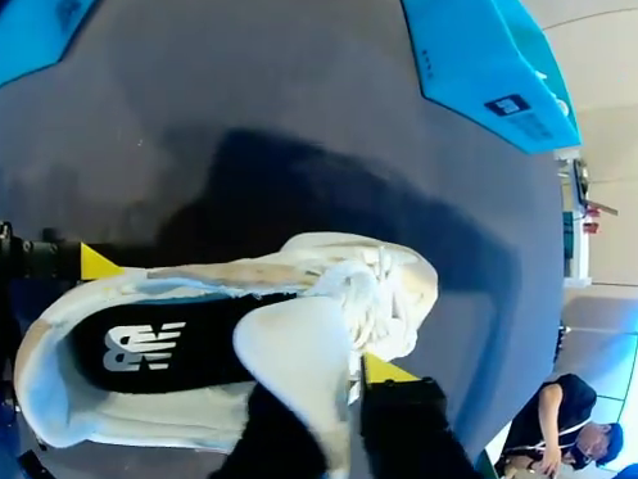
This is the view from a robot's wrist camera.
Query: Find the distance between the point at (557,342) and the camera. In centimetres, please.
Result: 93.6
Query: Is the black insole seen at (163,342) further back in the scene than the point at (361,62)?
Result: Nope
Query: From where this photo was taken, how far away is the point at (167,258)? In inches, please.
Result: 6.7
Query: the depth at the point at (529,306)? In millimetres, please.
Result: 425
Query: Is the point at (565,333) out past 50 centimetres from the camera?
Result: Yep
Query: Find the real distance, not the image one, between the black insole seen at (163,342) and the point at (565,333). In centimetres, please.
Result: 202.4
